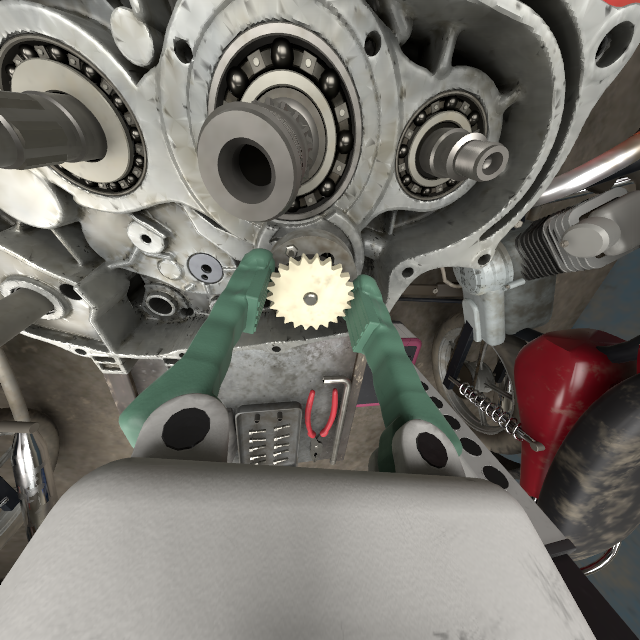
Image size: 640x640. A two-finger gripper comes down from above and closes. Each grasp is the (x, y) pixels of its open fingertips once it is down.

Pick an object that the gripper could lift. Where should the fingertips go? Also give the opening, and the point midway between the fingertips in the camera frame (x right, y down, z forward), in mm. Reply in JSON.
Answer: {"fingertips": [[430, 200], [475, 95]], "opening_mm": 40, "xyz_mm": [61, -78, 107]}

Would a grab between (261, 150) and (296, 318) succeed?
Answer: No

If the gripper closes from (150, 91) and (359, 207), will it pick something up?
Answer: Yes

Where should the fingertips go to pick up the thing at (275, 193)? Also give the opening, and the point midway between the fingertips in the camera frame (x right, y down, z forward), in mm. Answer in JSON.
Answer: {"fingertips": [[209, 59], [313, 220]], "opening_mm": 42, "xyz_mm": [-14, -47, 64]}

